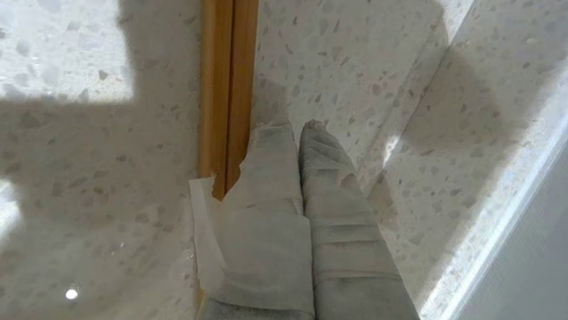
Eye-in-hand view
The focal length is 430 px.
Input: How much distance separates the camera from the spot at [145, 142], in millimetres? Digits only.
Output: 115
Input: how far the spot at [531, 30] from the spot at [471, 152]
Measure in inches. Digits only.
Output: 1.7
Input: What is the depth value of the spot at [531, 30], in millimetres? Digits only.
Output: 147
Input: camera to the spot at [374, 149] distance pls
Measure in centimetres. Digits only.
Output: 16.4
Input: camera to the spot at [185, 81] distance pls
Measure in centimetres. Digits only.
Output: 11.5
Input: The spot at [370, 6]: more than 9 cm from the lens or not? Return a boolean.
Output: true
